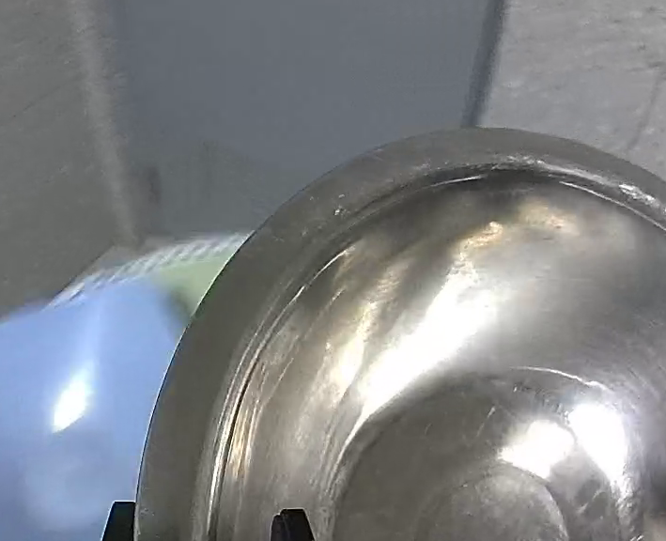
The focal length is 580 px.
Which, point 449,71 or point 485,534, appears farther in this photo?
point 449,71

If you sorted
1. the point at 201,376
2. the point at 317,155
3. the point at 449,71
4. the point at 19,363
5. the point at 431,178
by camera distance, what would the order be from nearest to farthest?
the point at 201,376 → the point at 431,178 → the point at 19,363 → the point at 449,71 → the point at 317,155

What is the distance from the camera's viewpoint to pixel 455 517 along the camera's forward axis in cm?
15.7

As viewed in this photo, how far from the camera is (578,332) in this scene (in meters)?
0.183

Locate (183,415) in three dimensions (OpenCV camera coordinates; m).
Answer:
(-0.028, 0.027, 0.107)

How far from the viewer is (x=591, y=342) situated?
0.184 meters

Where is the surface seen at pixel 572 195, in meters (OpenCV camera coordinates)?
(0.075, -0.024, 0.172)

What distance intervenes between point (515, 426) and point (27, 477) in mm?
287

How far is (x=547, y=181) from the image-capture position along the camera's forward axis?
0.552ft

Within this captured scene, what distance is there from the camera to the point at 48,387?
342 mm

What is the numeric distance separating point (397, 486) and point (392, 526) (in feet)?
0.036

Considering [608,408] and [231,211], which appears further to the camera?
[231,211]

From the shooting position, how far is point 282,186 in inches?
57.21

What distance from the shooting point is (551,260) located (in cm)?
17.7

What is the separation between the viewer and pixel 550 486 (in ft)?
0.560

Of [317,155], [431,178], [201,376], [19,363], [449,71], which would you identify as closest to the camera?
[201,376]

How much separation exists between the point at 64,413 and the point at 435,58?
882 mm

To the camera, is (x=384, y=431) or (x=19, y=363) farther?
(x=19, y=363)

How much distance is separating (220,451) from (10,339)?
0.306 metres

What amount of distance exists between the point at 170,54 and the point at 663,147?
41.88 inches

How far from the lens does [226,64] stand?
132.9cm

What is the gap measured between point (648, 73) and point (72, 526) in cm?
88.7

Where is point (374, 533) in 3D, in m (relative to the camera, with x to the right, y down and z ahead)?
(0.013, 0.070, 0.150)
